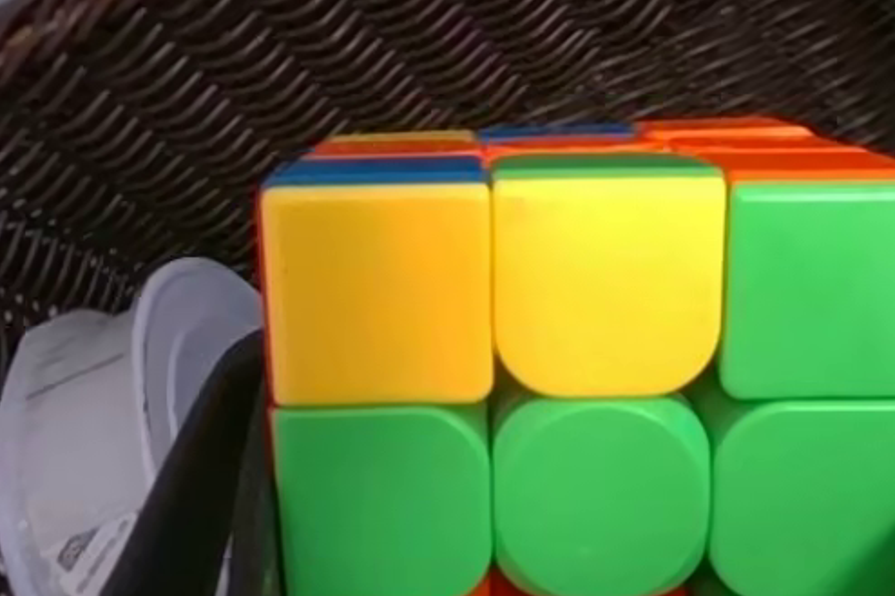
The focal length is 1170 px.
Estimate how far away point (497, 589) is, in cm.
11.5
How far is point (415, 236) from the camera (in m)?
0.100
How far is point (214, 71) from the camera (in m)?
0.268
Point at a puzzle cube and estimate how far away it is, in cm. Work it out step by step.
Location: (606, 287)
Edge pixels: (608, 153), (608, 395)
Size in the image = 395 - 153 = 242 px
Physical size ~ 2.1 cm
Depth = focal length * physical size / size in the image = 1170 * 2.1 / 242 = 10.2 cm
